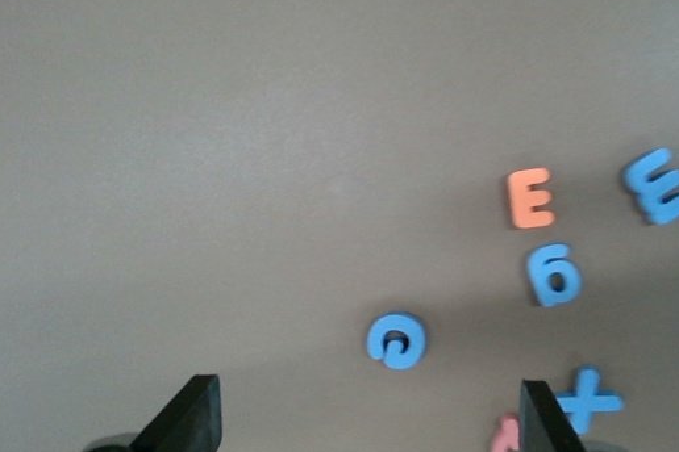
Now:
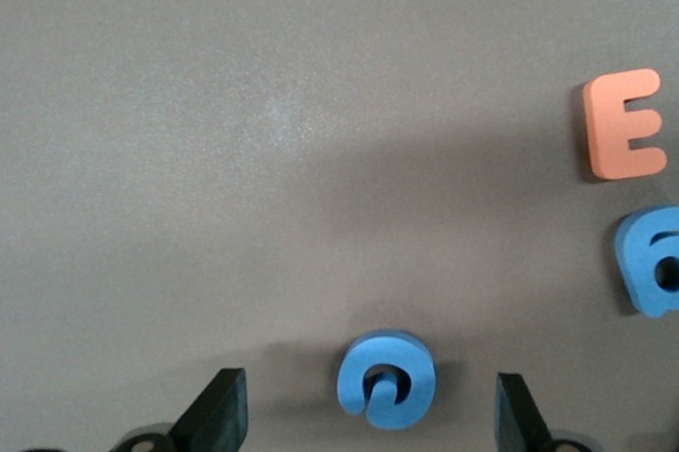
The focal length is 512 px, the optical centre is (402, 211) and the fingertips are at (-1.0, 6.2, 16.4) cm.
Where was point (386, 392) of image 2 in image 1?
[395, 347]
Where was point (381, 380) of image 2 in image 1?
[393, 340]
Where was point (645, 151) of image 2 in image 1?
[542, 213]
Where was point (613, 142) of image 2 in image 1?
[524, 207]
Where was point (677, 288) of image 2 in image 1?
[561, 290]
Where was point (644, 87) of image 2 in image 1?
[540, 178]
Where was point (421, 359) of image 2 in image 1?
[416, 328]
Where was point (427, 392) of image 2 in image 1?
[419, 347]
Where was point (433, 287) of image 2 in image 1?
[423, 286]
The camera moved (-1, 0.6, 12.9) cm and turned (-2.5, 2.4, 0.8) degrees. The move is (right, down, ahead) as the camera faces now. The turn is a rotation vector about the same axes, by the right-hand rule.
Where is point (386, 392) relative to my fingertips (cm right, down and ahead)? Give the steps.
Match in image 1: (395, 347)
Lens distortion: small
Corrected for the turn = (395, 347) rotated by (2.5, -2.4, -0.8) degrees = (375, 324)
Parallax in y = 324 - 392 = -68 px
Pixels from centre = 324 - 211 = 113 px
Depth = (focal length × move down - pixels from centre × move ahead) / parallax = (512 × 0.6 - 113 × 12.9) / (-68) = (307.2 - 1457.7) / (-68) = -1150.5 / (-68) = 16.9 cm
Right of the camera = (x - centre x) × depth / focal length = (386 - 402) × 16.9 / 512 = -0.5 cm
Down from the camera = (y - centre y) × depth / focal length = (392 - 211) × 16.9 / 512 = 6.0 cm
Offset = (right, down, depth) - fingertips = (-0.5, 6.0, 16.9) - (-1.0, 6.2, 16.4) = (0.5, -0.2, 0.5) cm
Between the fingers? yes
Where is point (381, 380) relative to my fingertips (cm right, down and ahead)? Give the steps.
Match in image 1: (393, 340)
Lens distortion: small
Corrected for the turn = (393, 340) rotated by (2.5, -2.4, -0.8) degrees = (373, 317)
Parallax in y = 317 - 380 = -63 px
Pixels from centre = 317 - 211 = 106 px
Depth = (focal length × move down - pixels from centre × move ahead) / parallax = (512 × 0.6 - 106 × 12.9) / (-63) = (307.2 - 1367.4) / (-63) = -1060.2 / (-63) = 16.8 cm
Right of the camera = (x - centre x) × depth / focal length = (381 - 402) × 16.8 / 512 = -0.7 cm
Down from the camera = (y - centre y) × depth / focal length = (380 - 211) × 16.8 / 512 = 5.5 cm
Offset = (right, down, depth) - fingertips = (-0.7, 5.5, 16.8) - (-1.0, 6.2, 16.4) = (0.3, -0.7, 0.4) cm
Between the fingers? yes
